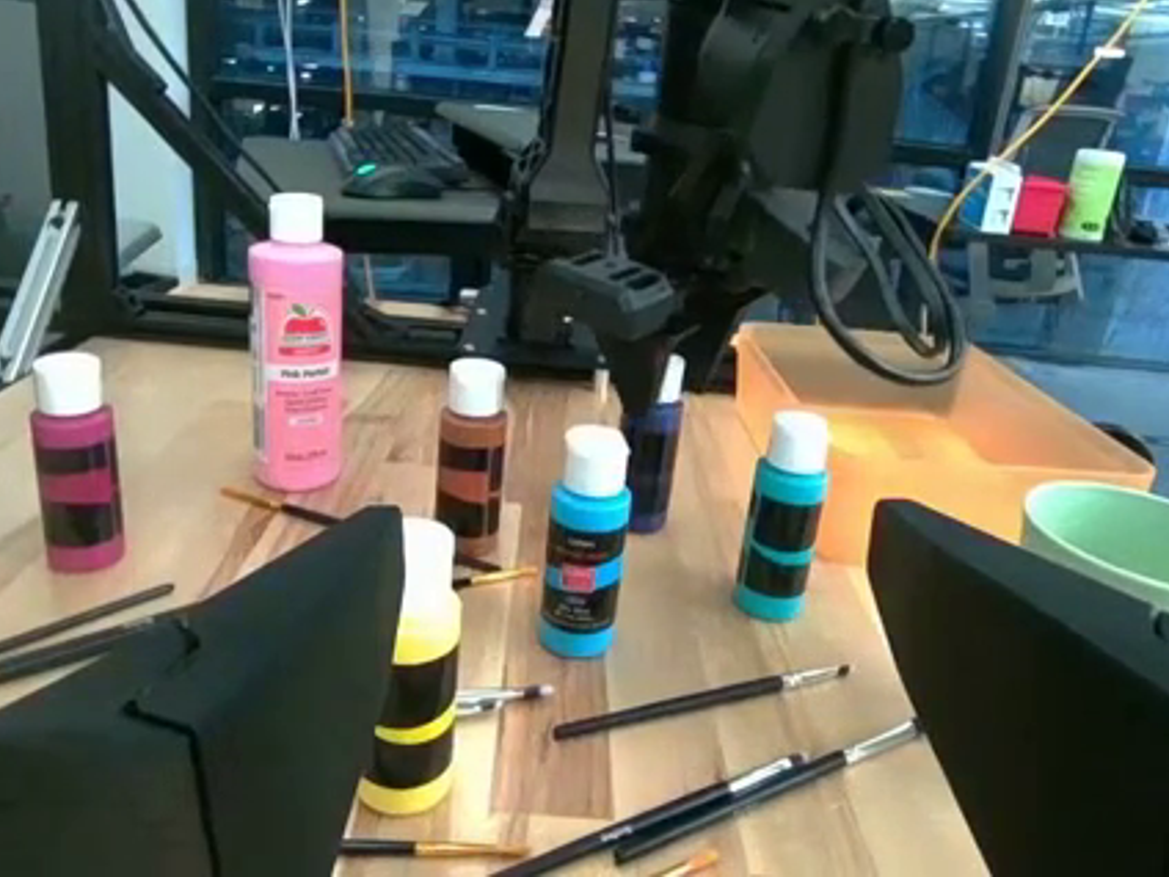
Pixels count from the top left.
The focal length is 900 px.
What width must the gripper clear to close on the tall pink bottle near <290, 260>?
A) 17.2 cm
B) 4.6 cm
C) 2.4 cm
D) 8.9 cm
B) 4.6 cm
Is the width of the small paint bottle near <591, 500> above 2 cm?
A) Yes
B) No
A) Yes
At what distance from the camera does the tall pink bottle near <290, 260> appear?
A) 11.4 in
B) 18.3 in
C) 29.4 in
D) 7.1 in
B) 18.3 in
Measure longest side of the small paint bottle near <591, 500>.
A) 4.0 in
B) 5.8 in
A) 4.0 in
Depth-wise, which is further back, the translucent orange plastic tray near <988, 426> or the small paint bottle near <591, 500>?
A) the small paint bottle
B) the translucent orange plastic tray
B) the translucent orange plastic tray
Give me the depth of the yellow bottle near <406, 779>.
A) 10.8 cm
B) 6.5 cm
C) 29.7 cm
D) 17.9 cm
C) 29.7 cm
